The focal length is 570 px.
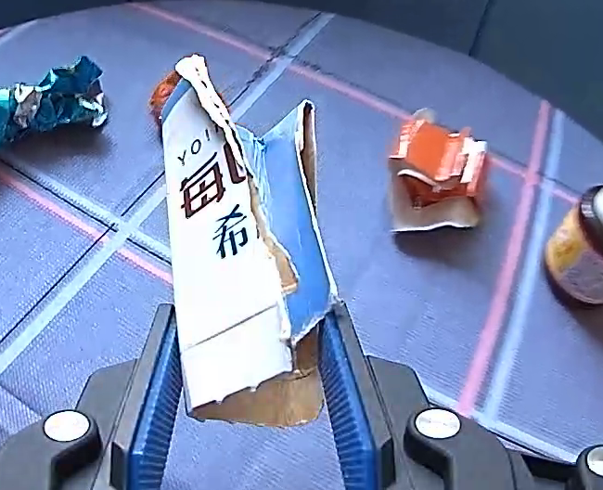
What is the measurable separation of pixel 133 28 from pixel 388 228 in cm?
20.7

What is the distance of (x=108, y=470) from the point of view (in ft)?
0.24

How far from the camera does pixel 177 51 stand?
324 mm

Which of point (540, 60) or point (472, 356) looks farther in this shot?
point (540, 60)

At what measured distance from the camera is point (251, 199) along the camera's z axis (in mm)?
110

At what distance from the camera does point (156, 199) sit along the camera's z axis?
0.26 meters

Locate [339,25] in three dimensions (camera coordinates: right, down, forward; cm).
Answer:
(2.8, -14.8, 36.8)

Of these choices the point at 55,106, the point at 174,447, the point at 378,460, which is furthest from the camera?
the point at 55,106

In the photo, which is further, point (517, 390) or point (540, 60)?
point (540, 60)

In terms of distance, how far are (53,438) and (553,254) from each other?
0.24 meters

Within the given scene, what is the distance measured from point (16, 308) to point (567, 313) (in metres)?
0.25

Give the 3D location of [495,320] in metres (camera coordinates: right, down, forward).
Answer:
(0.087, 0.035, 0.245)

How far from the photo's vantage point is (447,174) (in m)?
0.25

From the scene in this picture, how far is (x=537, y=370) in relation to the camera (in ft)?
0.76

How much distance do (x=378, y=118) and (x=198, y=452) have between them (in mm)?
206

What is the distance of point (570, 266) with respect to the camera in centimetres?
24.3

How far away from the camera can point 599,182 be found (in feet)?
1.03

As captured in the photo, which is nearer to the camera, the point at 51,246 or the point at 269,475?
the point at 269,475

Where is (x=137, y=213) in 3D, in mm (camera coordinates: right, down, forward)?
(-73, -13, 249)

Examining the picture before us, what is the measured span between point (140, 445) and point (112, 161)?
0.21 meters

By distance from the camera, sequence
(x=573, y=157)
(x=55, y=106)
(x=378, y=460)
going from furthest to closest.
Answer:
1. (x=573, y=157)
2. (x=55, y=106)
3. (x=378, y=460)

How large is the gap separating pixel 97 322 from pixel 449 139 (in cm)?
17.9

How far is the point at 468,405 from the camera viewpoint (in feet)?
0.72
